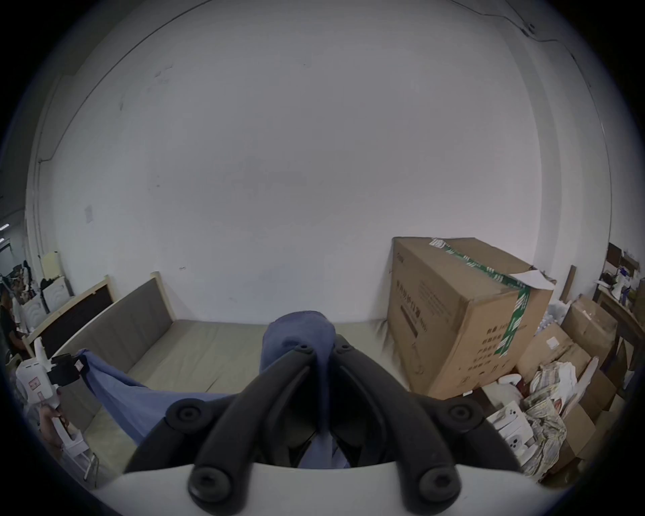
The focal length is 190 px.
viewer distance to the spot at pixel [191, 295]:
1.066 m.
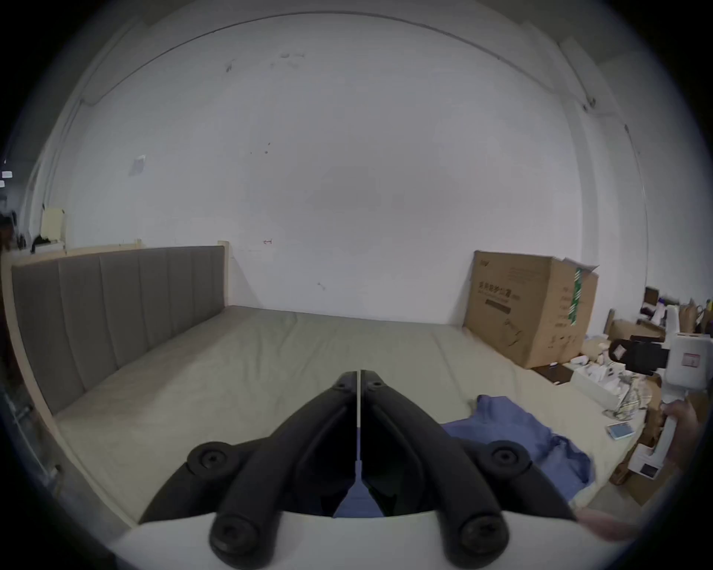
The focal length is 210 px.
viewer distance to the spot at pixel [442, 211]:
1.160 m.
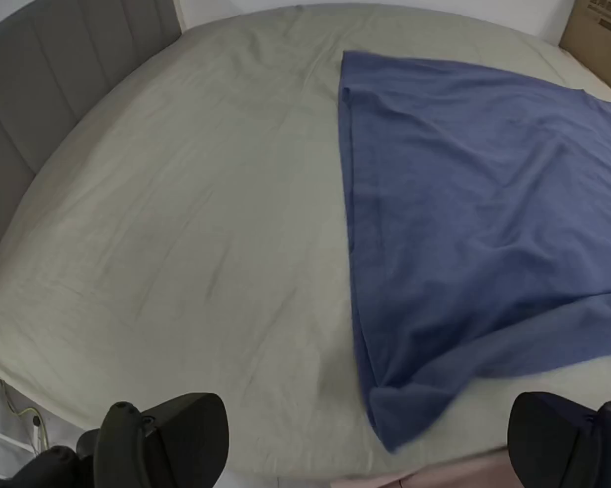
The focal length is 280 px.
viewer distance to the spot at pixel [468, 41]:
0.459 m.
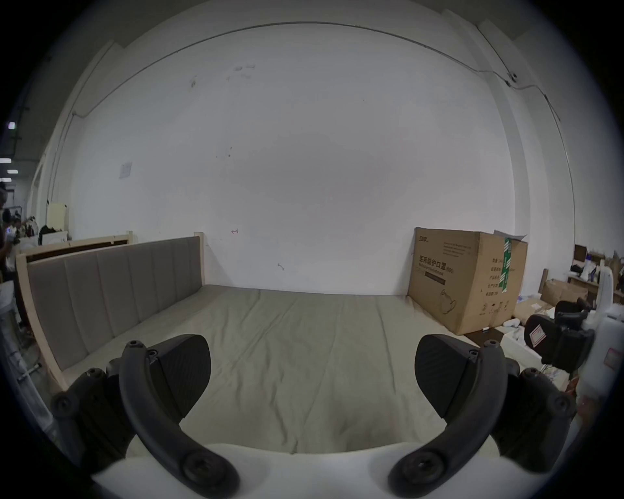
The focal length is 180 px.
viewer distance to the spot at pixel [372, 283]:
1.243 m.
